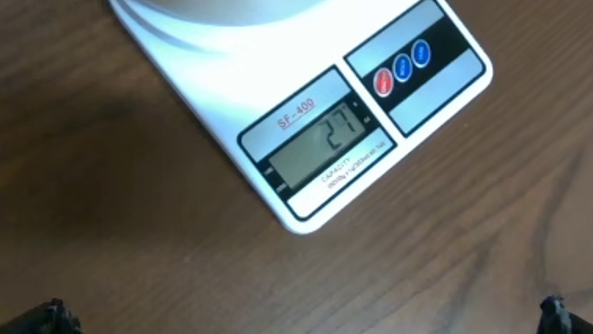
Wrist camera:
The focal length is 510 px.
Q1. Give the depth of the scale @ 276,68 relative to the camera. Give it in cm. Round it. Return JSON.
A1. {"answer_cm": 27}

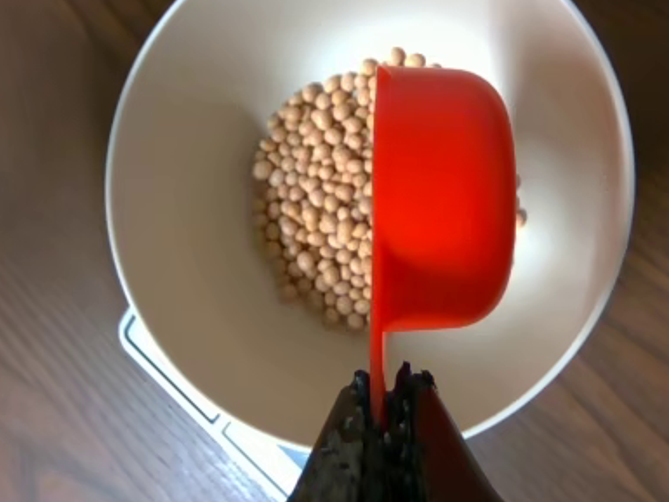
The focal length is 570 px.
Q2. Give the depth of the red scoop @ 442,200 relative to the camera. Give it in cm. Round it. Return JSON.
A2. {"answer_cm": 9}

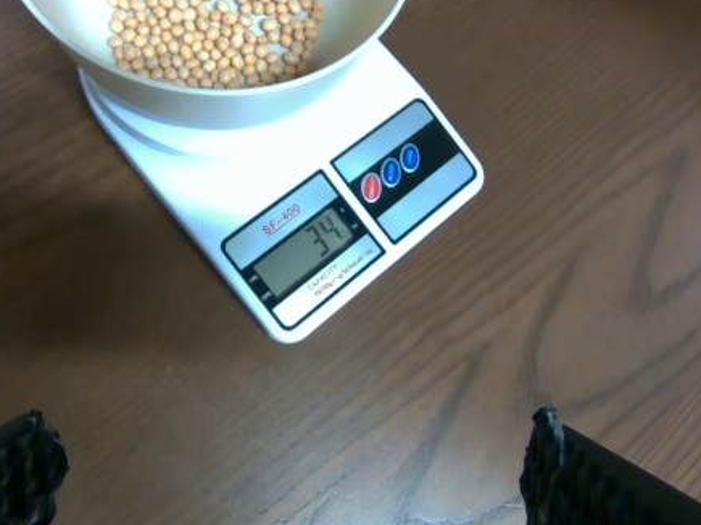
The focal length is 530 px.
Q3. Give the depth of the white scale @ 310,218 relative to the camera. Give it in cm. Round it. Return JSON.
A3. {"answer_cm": 27}

